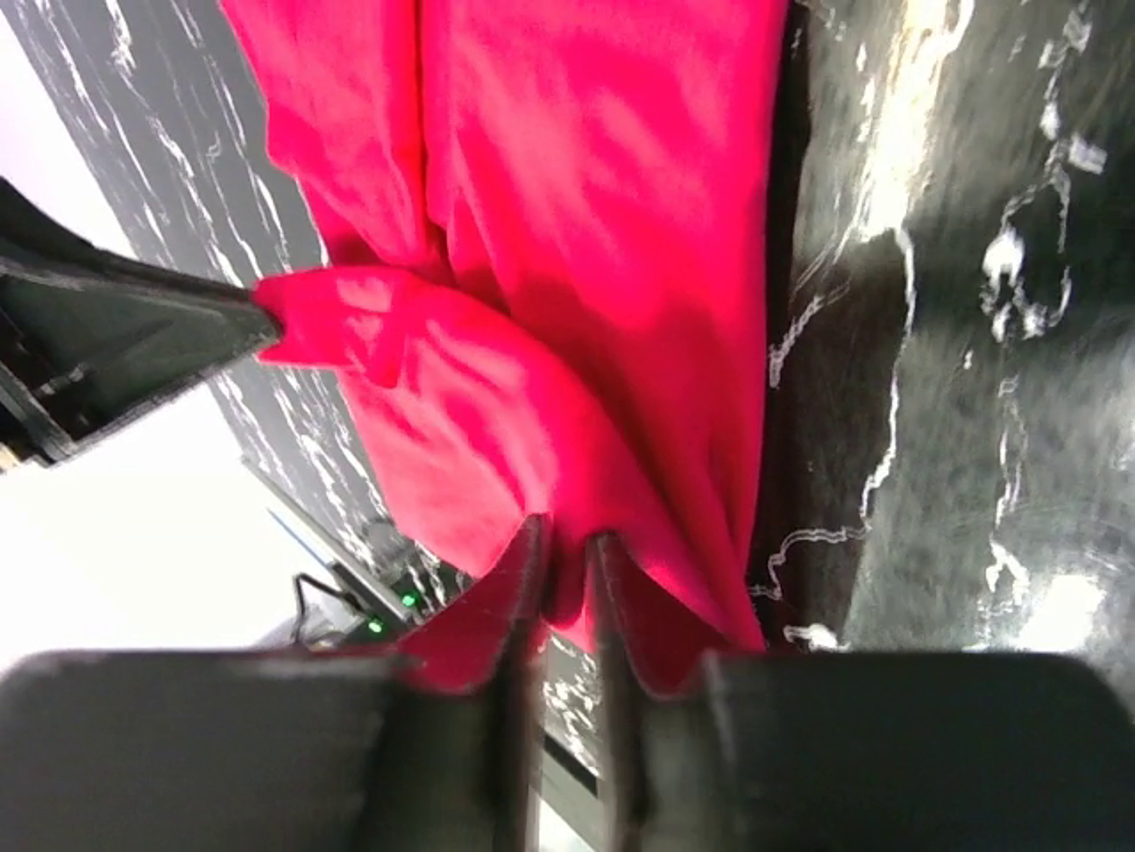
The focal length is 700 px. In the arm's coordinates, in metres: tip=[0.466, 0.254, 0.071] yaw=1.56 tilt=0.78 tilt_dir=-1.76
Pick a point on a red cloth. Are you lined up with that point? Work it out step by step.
Red cloth: pixel (529, 176)
Spot straight below the gripper: (675, 436)
Error right in the picture ≈ -0.060 m
Error up in the picture ≈ 0.043 m
Picture right, in the arm's axes = (cos(yaw), sin(yaw)) = (cos(1.56), sin(1.56)) = (0.011, 1.000)
Picture up, in the arm's axes = (-sin(yaw), cos(yaw)) = (-1.000, 0.011)
Move = error right * picture right + error up * picture up = -0.060 * (0.011, 1.000) + 0.043 * (-1.000, 0.011) = (-0.044, -0.060) m
Target = tip + move = (0.466, 0.254) + (-0.044, -0.060) = (0.422, 0.194) m
Length of the move = sqrt((-0.044)^2 + (-0.060)^2) = 0.074 m
Lined up (within 0.02 m)? 0.074 >= 0.02, so no
